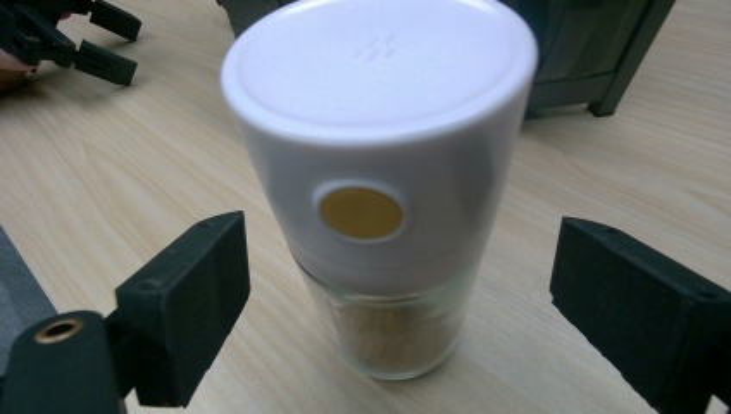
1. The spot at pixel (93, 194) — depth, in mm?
233 mm from the camera.
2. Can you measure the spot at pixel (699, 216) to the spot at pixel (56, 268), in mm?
roughly 341 mm
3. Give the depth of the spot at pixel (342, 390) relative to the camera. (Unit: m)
About 0.152 m.
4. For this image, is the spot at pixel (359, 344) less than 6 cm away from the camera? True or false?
false
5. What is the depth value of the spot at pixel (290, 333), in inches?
The spot at pixel (290, 333) sits about 6.6 in away.
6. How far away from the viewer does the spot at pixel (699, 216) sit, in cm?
It's roughly 19.2 cm from the lens.
